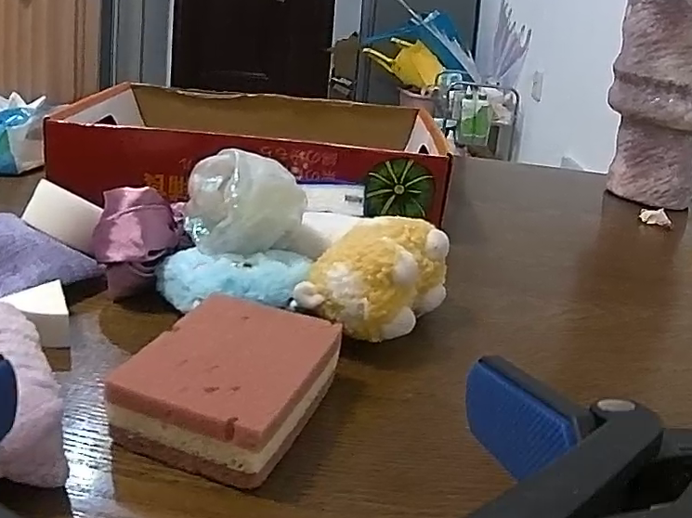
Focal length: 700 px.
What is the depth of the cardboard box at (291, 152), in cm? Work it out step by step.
Actual size ≈ 32.6 cm
Edge pixels: (44, 139), (451, 162)
Size in pixels = sqrt((451 - 44)^2 + (162 - 139)^2) = 408 px
Distance from the camera = focal length * actual size / size in pixels = 700 * 32.6 / 408 = 55.9 cm
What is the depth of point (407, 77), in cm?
285.0
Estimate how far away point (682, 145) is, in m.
0.656
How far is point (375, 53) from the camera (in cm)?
304.2
